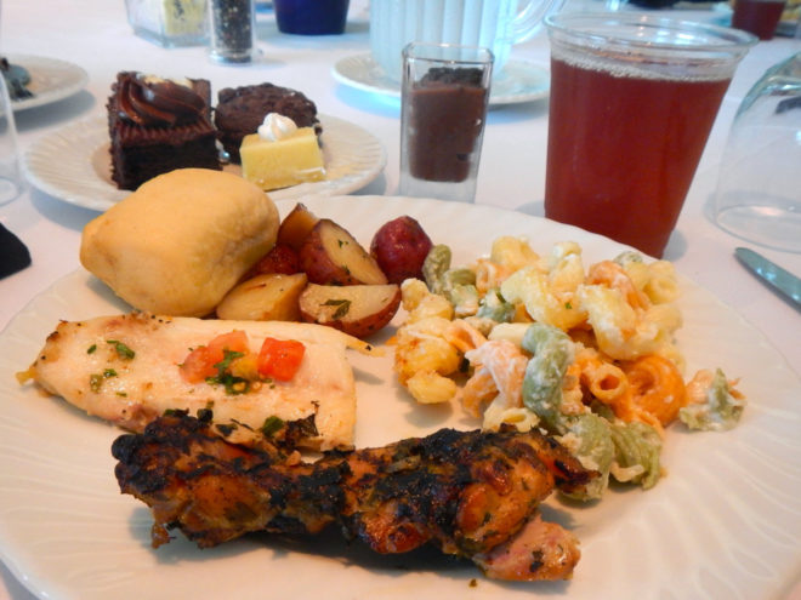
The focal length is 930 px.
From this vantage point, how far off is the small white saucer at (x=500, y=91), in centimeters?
57.9 cm.
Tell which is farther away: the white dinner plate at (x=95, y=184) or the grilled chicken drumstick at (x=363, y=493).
The white dinner plate.
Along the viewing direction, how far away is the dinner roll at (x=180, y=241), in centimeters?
32.4 cm.
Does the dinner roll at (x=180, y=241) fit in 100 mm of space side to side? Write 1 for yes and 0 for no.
1
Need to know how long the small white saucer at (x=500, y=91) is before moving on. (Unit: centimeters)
14.0 cm.
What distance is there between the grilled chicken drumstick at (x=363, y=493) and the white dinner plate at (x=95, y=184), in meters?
0.232 m.
